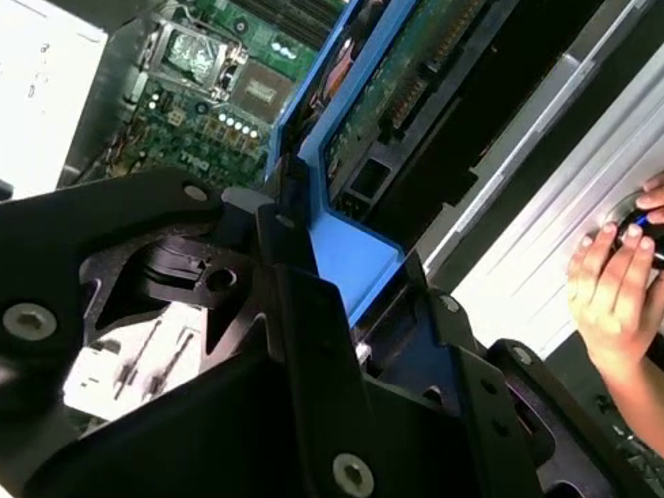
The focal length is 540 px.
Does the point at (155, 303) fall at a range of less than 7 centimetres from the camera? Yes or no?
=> no
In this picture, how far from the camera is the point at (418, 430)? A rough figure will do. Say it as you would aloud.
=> nine centimetres
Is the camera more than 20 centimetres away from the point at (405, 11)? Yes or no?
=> no
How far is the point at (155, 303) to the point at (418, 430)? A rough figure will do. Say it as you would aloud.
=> six centimetres
